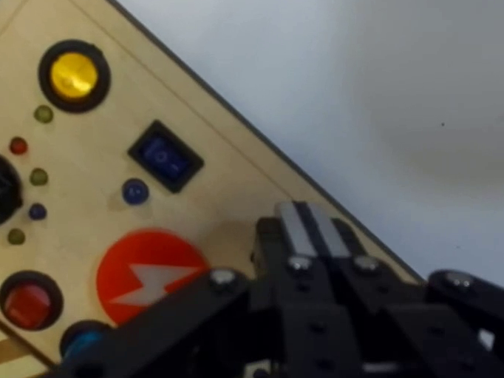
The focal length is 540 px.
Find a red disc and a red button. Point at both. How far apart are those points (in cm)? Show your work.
Red disc: pixel (150, 263), depth ≈ 18.1 cm
Red button: pixel (29, 297), depth ≈ 18.1 cm
Offset across the image ≈ 4.2 cm
Depth offset = 18.1 − 18.1 = 0.0 cm
Total distance = √(offset across the image² + depth offset²) = √(4.2² + 0.0²) = 4.2 cm
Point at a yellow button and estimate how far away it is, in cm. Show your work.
Location: (75, 75)
Edges: (74, 52), (74, 100)
Size in the image = 100 − 52 = 48 px
True size ≈ 1.5 cm
Distance = focal length × true size / size in the image = 540 × 1.5 / 48 = 16.9 cm
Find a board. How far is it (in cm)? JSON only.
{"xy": [71, 182], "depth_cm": 17.7}
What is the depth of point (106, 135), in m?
0.173
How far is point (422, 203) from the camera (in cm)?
19.9
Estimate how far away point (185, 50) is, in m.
0.192
